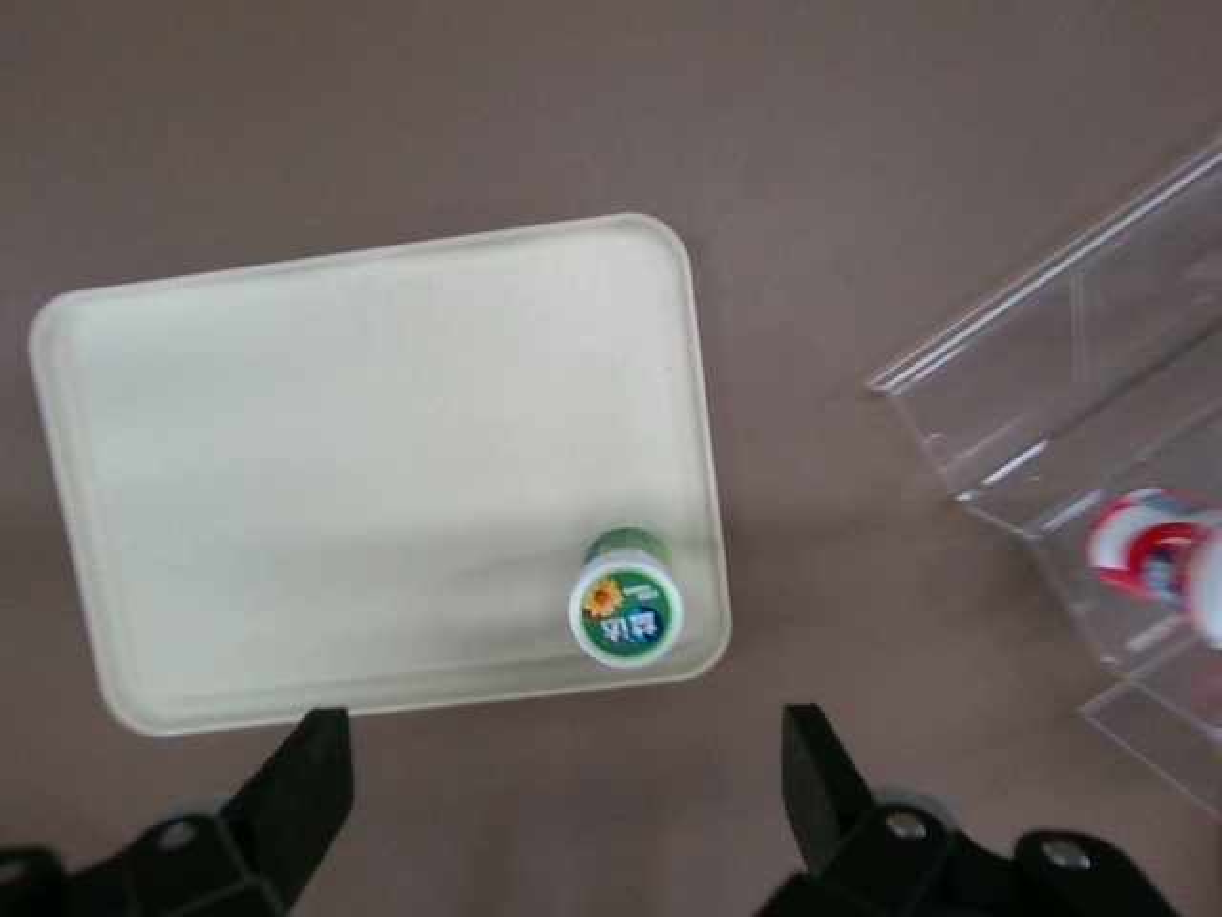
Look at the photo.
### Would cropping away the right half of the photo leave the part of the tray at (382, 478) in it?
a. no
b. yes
b

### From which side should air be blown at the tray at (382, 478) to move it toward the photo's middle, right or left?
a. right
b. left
b

